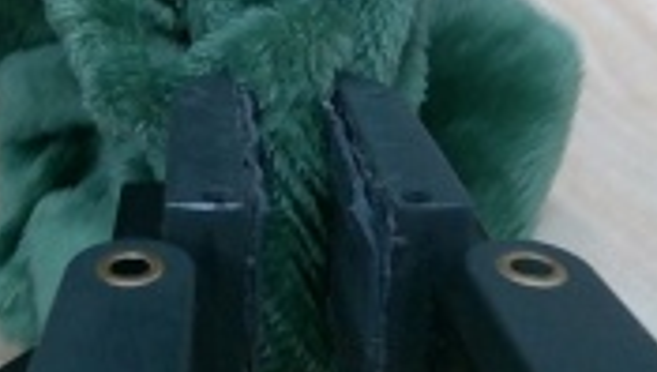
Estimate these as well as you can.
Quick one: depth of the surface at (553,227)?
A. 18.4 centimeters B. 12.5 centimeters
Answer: A
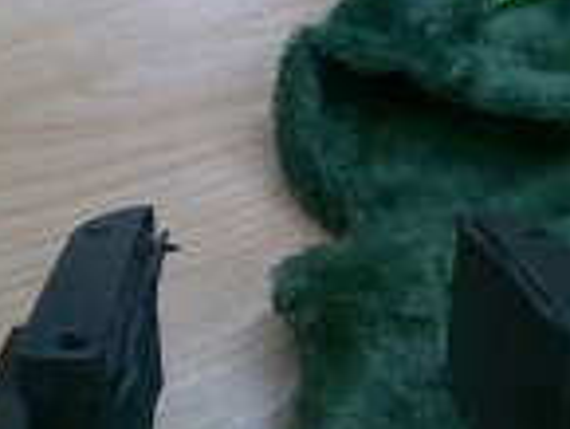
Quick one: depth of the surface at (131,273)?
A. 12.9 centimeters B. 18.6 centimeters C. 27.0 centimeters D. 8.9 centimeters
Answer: D
